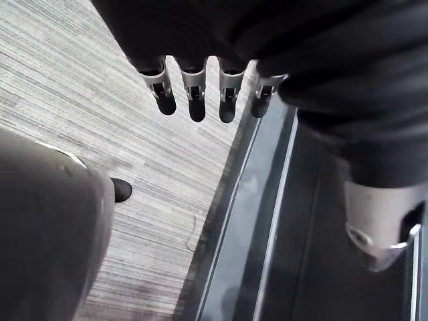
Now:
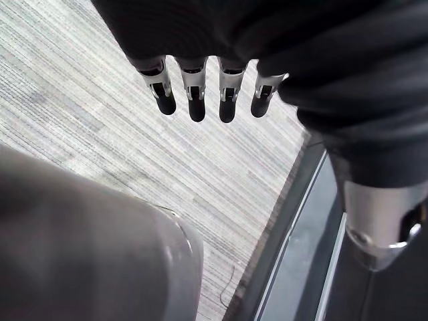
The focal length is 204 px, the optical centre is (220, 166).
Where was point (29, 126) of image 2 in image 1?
out of view
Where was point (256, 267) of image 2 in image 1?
[216, 213]
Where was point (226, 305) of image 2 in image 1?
[193, 250]
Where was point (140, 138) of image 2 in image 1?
[68, 108]
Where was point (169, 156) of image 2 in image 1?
[108, 123]
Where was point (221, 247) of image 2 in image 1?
[181, 203]
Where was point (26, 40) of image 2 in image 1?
out of view
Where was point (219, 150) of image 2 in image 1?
hidden
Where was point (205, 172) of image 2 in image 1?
[152, 134]
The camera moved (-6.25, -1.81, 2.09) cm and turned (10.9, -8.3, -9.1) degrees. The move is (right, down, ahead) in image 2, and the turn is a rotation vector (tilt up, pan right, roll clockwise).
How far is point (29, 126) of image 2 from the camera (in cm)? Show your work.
Same point in image 1: out of view, so can't triangulate
Depth by eye ≈ 48.7 cm
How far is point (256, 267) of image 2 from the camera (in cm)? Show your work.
Same point in image 1: (216, 213)
Lens distortion: small
Corrected for the turn = (216, 213) rotated by (-10.9, 8.3, 9.1) degrees = (235, 258)
Shift in x = 235 - 256 = -21 px
Pixels from centre = 235 - 220 = 15 px
Depth = (focal length * move right - pixels from centre * move ahead) / shift = (204 * (-6.25) - 15 * 2.09) / (-21) = (-1275 - 31.35) / (-21) = -1306.35 / (-21) = 62.2 cm
